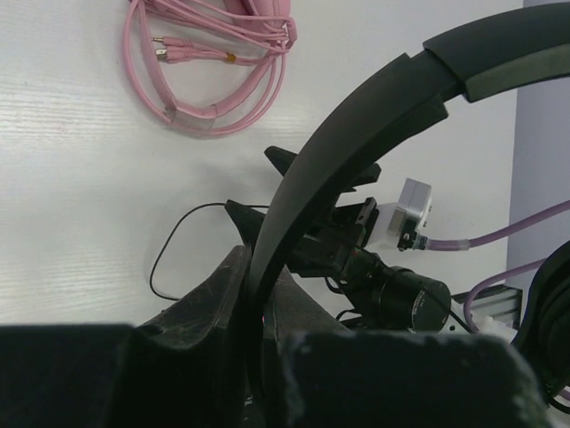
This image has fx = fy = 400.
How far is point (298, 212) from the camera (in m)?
0.09
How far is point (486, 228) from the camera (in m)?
0.78
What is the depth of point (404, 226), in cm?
34.9
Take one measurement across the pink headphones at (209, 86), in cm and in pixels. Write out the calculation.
Real span ≈ 15.7 cm
Edge pixels: (209, 5), (209, 135)
Span in the image = 135 - 5 = 130 px
